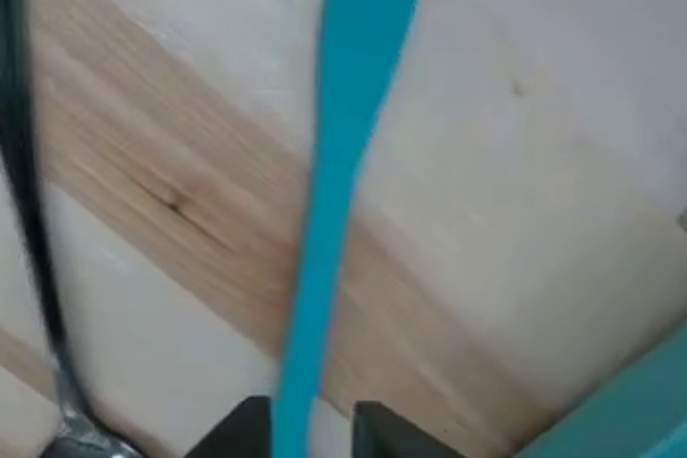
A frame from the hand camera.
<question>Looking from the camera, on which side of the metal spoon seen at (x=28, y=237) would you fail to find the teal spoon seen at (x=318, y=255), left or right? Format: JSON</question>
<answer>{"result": "left"}</answer>
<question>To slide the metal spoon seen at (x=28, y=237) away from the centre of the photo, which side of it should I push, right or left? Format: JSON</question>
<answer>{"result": "right"}</answer>
